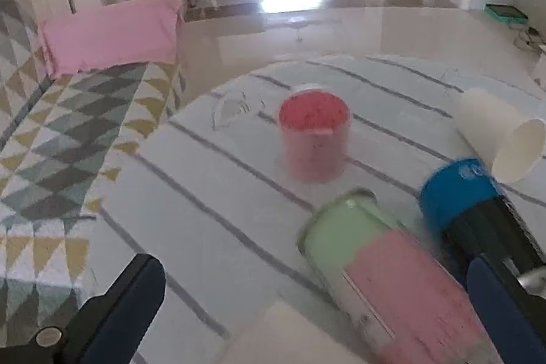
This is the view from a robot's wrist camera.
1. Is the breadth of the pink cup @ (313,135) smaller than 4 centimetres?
No
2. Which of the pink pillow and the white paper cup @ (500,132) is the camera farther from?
Looks like the pink pillow.
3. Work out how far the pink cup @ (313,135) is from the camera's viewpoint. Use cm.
I'd say 28.6 centimetres.
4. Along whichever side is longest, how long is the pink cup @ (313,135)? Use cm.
Best guess, 8.2 centimetres.
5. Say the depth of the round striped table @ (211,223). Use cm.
It's about 29.8 centimetres away.
